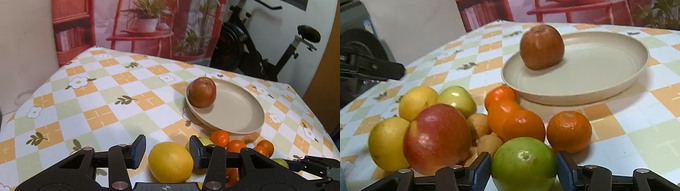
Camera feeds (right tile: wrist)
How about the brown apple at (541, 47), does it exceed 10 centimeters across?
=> no
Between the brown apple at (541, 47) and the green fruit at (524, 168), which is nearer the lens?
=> the green fruit
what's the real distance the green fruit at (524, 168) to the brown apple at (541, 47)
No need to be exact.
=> ~22 centimeters
